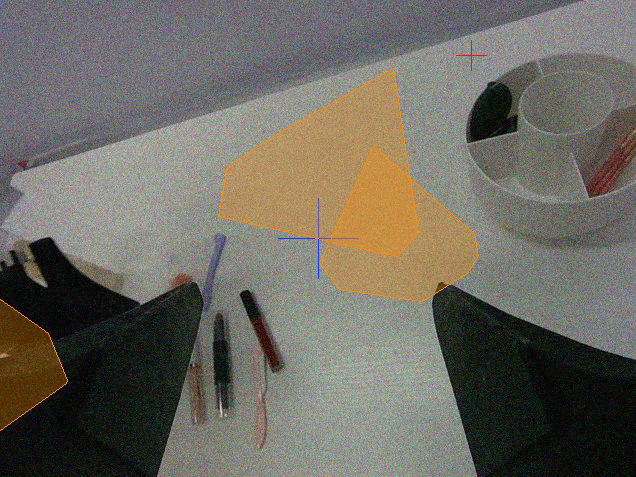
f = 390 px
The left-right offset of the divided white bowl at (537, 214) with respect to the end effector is 0.178 metres right.
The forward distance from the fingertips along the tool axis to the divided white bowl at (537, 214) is 0.139 metres.
